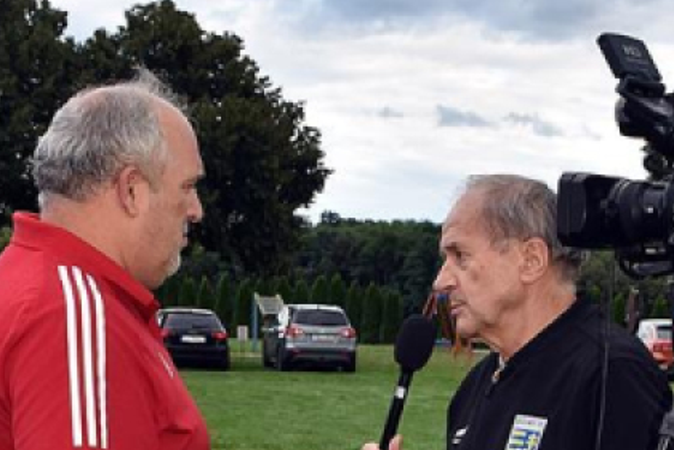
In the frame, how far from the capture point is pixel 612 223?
3.87 meters

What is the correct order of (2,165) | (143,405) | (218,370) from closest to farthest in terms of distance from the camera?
(143,405), (218,370), (2,165)

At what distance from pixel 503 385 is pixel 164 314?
42.1 meters

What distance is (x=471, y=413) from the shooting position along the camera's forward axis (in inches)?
172

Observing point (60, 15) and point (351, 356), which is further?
point (60, 15)

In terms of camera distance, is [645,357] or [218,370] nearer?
[645,357]

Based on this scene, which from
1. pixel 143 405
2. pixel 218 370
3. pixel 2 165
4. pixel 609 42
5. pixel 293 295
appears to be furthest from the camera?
pixel 293 295

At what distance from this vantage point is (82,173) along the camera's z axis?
134 inches

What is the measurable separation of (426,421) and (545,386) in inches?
878

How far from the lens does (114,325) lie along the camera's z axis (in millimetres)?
3213

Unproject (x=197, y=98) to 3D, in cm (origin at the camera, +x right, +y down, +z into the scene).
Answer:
(-454, -413, 5686)

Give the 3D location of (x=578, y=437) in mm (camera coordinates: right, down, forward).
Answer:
(552, 486, 3917)

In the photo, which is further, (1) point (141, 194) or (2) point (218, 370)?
(2) point (218, 370)

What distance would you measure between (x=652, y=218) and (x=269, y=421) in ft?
72.7

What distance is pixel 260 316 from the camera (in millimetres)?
68940

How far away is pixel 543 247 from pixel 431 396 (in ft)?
95.7

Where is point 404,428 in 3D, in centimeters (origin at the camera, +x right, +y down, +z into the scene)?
(95, 286, 2426)

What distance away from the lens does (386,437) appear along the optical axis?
166 inches

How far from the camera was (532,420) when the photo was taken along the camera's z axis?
4.00m

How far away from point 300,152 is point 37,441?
54.9m

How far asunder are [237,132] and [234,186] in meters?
1.82

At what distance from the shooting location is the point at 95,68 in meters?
54.7

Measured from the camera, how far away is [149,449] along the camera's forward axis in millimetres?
3186
